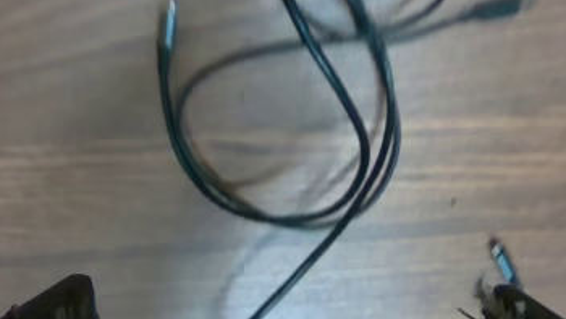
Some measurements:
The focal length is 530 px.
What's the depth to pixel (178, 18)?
From the lens, pixel (178, 18) is about 32.3 centimeters away.
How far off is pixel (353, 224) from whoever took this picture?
The range from the camera to pixel (353, 224) is 36.4 centimeters.
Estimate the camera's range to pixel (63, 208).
The estimated depth of pixel (63, 208) from the camera is 34.9 centimeters.
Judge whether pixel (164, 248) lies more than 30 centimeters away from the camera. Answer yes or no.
Yes.
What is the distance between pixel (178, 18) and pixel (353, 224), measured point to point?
Going straight from pixel (178, 18) to pixel (353, 224) covers 17.8 centimeters.
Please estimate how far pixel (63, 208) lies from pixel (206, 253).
Taking depth into account, pixel (63, 208) and pixel (206, 253) are 9.7 centimeters apart.
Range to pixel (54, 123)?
The z-distance from the camera to pixel (54, 123) is 33.5 centimeters.
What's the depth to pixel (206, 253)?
The camera is separated from pixel (206, 253) by 36.3 centimeters.
